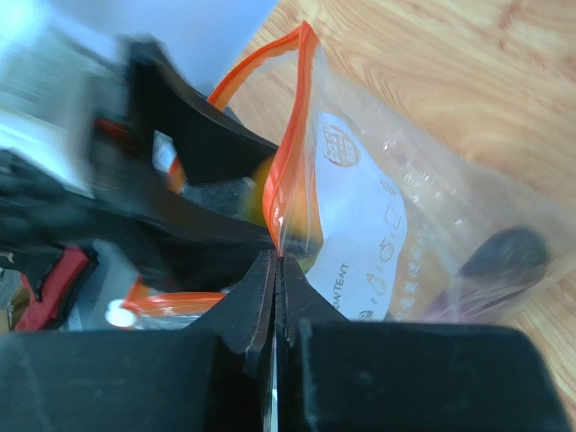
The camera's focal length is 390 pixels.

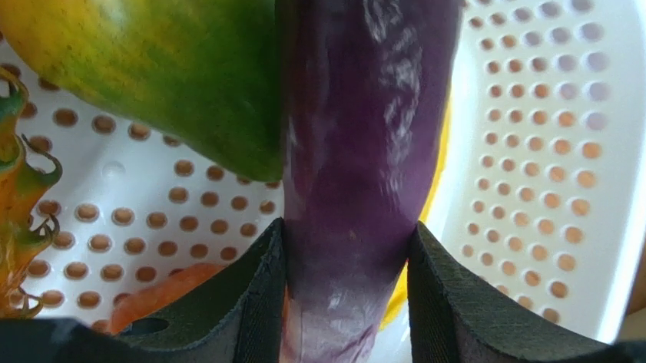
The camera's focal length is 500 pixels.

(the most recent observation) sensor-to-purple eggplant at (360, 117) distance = 99 mm
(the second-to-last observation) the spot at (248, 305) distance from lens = 90 mm
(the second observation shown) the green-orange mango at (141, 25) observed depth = 121 mm
